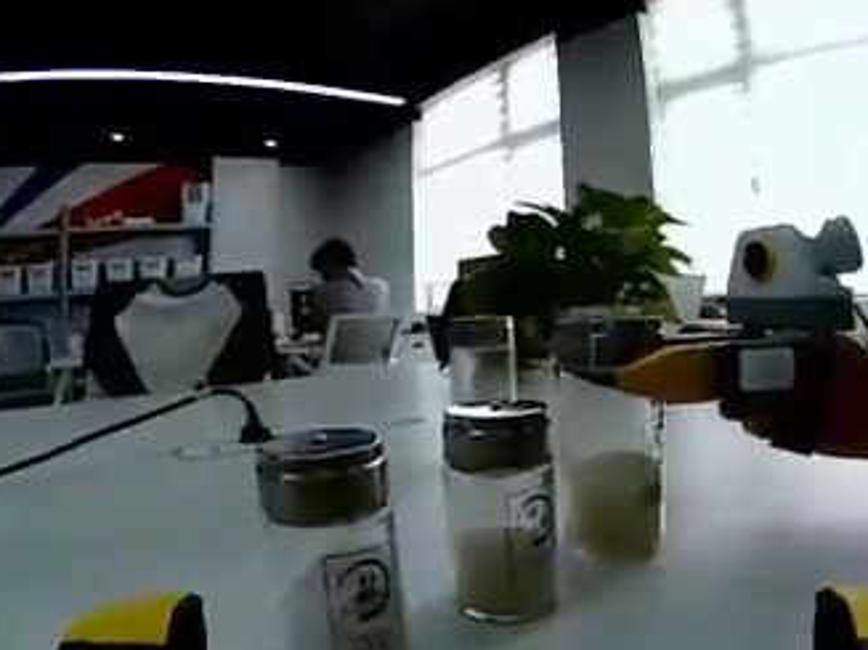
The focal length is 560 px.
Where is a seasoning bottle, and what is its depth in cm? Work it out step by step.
Pixel: (500, 470)
Edge pixels: (448, 513), (554, 510)
Apparent size = √((554 - 448)² + (513 - 510)²) = 106 px
True size ≈ 4.2 cm
Depth = focal length × true size / apparent size = 560 × 4.2 / 106 = 22.2 cm
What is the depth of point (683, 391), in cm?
24.6
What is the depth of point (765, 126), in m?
2.225
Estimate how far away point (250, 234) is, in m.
4.717
